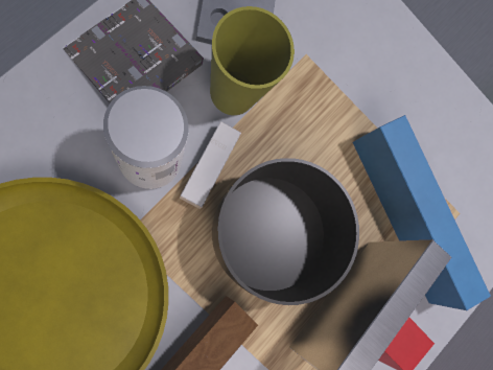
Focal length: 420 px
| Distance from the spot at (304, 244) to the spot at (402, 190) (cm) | 11.8 cm |
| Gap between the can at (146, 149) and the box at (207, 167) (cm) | 1.4 cm |
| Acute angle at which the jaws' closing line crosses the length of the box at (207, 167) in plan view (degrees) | 63 deg |
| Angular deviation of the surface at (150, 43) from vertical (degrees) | 81 deg |
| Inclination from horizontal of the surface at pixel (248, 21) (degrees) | 84 deg |
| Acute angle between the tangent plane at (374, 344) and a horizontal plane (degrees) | 0 deg |
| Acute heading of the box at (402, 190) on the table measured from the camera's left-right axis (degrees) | 64 deg |
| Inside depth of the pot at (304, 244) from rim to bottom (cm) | 7.4 cm |
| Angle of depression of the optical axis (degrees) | 75 deg |
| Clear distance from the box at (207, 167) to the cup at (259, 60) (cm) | 1.4 cm |
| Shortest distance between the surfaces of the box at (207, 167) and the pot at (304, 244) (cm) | 1.4 cm |
